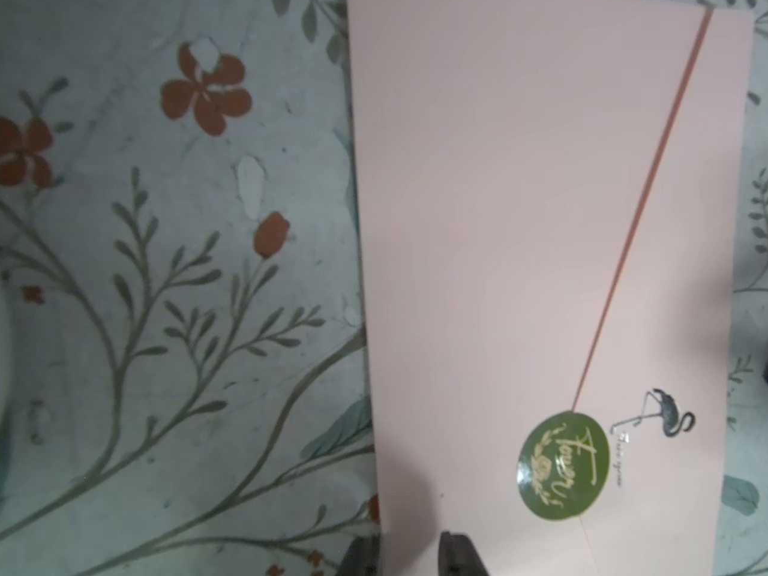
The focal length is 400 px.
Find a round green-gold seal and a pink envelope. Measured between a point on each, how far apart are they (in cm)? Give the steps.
Round green-gold seal: at (563, 464), depth ≈ 10.8 cm
Pink envelope: at (551, 109), depth ≈ 9.6 cm
Gap in the image plane ≈ 8.3 cm
Depth gap = 10.8 - 9.6 = 1.2 cm
Total distance = √(gap in the image plane² + depth gap²) = √(8.3² + 1.2²) = 8.4 cm
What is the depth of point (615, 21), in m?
0.098
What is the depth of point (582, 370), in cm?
10.6
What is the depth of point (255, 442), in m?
0.089
